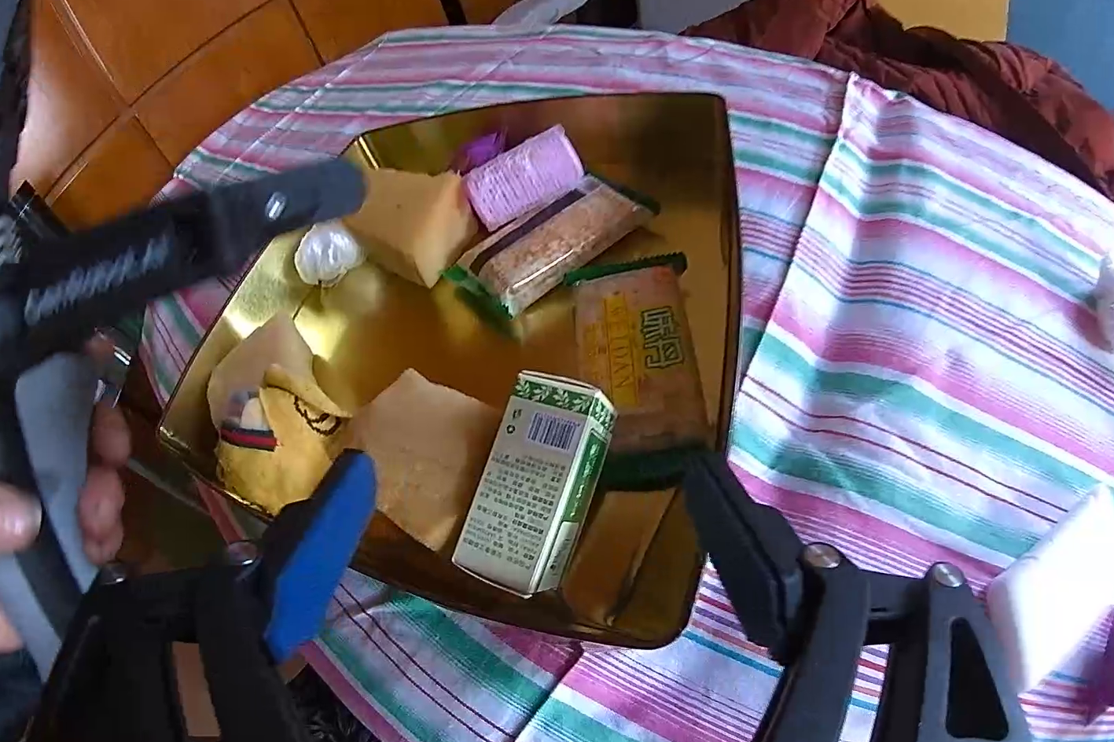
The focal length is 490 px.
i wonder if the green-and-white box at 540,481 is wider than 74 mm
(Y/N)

N

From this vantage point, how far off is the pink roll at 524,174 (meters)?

Estimated at 0.255 m.

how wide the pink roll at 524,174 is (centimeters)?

About 3.6 cm.

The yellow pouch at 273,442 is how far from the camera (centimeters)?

Its depth is about 18.5 cm.

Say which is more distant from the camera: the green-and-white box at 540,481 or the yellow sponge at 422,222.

The yellow sponge is deeper.

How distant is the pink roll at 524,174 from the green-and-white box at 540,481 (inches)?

Best guess: 6.7 in.

